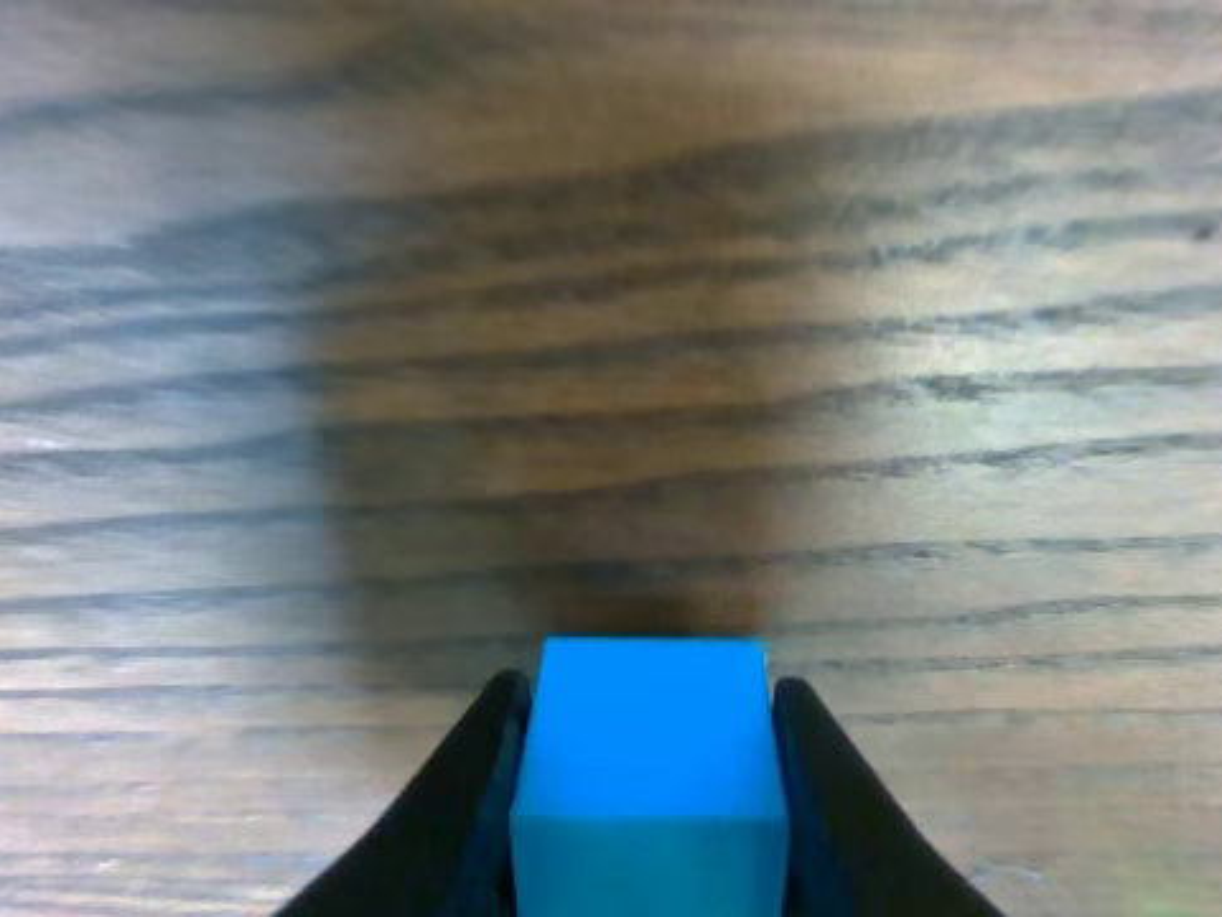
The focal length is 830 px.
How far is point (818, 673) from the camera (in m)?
0.108
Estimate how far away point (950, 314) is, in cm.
8.6
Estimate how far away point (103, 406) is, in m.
0.093
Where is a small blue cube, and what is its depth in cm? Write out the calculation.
Pixel: (653, 831)
Edges: (520, 776), (777, 776)
Span in pixels = 777 - 520 = 257 px
True span ≈ 2.5 cm
Distance = focal length * true span / span in pixels = 830 * 2.5 / 257 = 8.1 cm
